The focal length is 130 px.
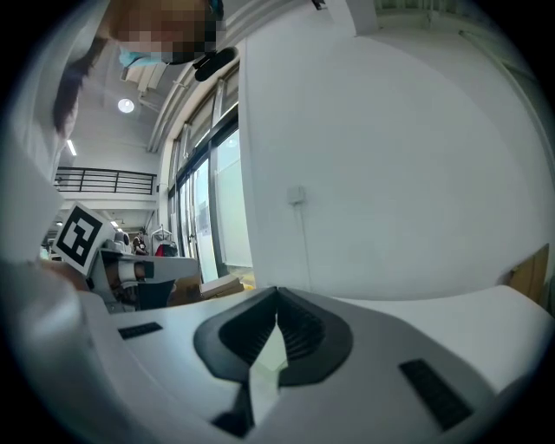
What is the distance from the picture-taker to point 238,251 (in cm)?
145.6

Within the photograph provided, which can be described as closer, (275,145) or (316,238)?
(316,238)

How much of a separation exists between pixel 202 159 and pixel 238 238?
1.63m

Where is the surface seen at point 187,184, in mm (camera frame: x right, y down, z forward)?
(-1839, -754, 2259)

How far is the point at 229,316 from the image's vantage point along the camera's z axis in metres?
0.07

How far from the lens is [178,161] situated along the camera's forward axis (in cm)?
279.5

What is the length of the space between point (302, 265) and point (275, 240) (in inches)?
8.03

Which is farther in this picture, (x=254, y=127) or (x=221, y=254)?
(x=221, y=254)

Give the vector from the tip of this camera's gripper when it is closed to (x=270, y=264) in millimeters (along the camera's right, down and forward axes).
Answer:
(-42, 204, 644)

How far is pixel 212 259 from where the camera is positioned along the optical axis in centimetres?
173.3

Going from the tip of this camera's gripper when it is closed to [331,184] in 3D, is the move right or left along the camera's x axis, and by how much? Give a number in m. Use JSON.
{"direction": "right", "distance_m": 0.246}

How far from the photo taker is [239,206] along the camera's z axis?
55.57 inches

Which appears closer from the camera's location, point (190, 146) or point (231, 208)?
point (231, 208)

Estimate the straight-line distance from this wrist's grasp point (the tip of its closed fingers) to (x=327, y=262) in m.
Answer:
0.54

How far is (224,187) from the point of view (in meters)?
1.60

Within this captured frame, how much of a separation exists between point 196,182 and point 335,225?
95.89 inches

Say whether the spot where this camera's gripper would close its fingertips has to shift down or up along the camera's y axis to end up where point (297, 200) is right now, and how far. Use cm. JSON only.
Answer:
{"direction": "up", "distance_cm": 15.6}

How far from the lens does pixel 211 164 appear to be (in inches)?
65.43

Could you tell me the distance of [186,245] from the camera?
2294 mm

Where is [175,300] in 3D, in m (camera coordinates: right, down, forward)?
(-0.659, 0.501, 0.624)

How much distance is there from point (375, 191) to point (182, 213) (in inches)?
125.21

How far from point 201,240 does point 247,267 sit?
1080mm

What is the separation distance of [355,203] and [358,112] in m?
0.46

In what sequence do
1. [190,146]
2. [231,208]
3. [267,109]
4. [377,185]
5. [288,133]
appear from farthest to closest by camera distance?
[190,146] > [231,208] > [267,109] > [288,133] > [377,185]

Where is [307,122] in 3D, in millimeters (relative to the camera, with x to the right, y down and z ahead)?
(155, -547, 610)

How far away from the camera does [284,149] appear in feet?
2.28

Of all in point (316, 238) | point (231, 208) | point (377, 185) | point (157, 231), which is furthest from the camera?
point (157, 231)
